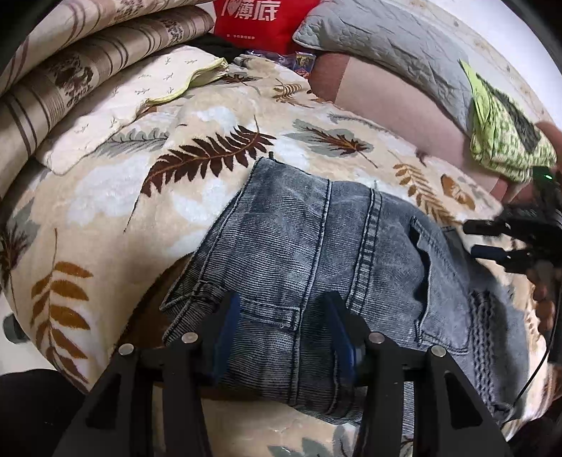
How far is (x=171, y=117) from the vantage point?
9.94 inches

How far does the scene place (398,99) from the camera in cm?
46.5

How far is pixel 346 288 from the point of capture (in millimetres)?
116

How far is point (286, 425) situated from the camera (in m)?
0.086

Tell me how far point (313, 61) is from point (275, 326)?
66.6 cm

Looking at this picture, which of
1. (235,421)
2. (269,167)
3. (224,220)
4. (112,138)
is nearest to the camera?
(235,421)

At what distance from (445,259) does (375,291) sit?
0.398 feet

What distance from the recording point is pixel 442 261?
0.166 m

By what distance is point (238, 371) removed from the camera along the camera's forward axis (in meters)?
0.087

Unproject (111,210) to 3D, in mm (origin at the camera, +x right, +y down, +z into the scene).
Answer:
(-136, -17, 137)

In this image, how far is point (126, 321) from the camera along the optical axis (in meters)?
0.094

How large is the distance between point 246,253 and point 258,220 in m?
0.025

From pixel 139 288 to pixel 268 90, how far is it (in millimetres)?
391

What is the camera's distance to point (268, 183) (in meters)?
0.161

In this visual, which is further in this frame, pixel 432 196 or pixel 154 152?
pixel 432 196

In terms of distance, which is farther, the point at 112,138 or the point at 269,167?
the point at 112,138

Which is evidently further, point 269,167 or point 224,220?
point 269,167

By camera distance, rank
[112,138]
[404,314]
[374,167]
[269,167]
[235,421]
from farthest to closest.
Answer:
1. [374,167]
2. [112,138]
3. [269,167]
4. [404,314]
5. [235,421]

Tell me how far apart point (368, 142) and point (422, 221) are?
0.239 meters

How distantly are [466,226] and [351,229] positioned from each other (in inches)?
7.38

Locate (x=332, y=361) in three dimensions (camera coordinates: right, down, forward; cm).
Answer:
(2.5, 6.4, 9.0)

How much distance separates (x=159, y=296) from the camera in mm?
114

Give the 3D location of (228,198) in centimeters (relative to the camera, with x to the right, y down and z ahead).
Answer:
(-4.5, -2.6, 18.2)
